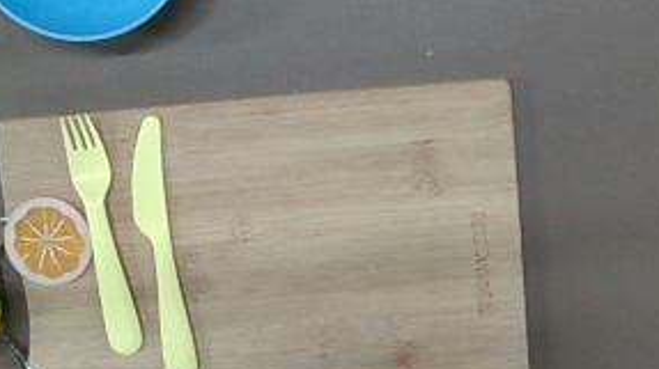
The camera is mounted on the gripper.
Compared with the wooden cutting board at (343, 221), is the orange at (47, 237) the object that calls for a narrower grip from the robot hand?
yes
Assuming x increases rightward, does the orange at (47, 237) have a larger x-coordinate than the image's centre pixel?
no
In a smallest-to-largest lineup, would putting the orange at (47, 237) before the wooden cutting board at (343, 221) be a mistake?
no
